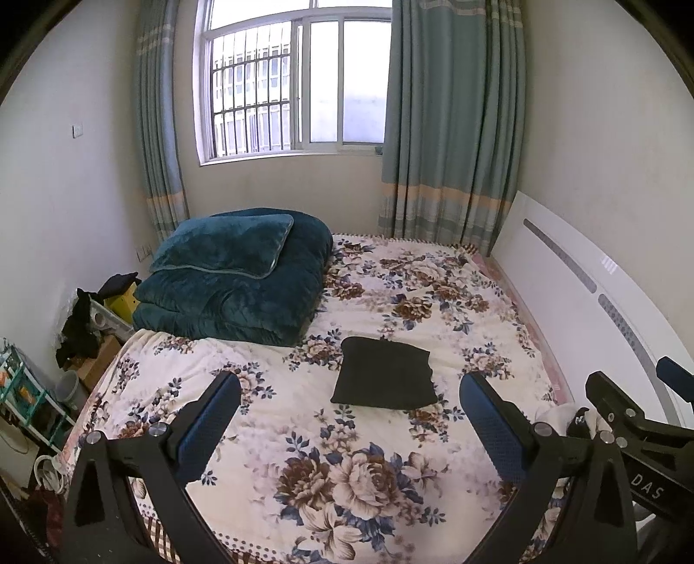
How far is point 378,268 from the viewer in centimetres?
131.7

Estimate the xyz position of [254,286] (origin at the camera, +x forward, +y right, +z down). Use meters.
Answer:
(0.948, -0.359, -0.023)

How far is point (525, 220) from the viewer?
1266 millimetres

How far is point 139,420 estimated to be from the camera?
0.588 meters

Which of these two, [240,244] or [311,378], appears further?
[240,244]

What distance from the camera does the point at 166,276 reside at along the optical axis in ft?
3.215

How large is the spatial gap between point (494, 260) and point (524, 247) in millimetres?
324

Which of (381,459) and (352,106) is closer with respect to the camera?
(381,459)

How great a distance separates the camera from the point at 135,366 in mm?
772

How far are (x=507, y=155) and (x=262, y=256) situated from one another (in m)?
1.554

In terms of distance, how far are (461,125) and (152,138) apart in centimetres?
213.1

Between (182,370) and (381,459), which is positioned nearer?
(381,459)

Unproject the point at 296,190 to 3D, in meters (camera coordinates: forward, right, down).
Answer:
(1.699, -0.371, -0.706)

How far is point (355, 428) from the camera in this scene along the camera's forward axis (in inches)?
26.96

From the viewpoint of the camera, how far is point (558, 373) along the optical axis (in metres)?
0.801

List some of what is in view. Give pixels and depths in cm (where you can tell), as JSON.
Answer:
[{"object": "floral bedspread", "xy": [329, 468], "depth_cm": 57.9}, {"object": "black garment", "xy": [385, 374], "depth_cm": 82.6}, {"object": "pillow", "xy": [224, 244], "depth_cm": 106.7}, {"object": "shelf", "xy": [31, 398]}, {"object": "white headboard", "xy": [577, 299], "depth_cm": 81.1}]

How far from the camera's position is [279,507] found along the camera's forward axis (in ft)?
1.547

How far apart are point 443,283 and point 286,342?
77.9cm
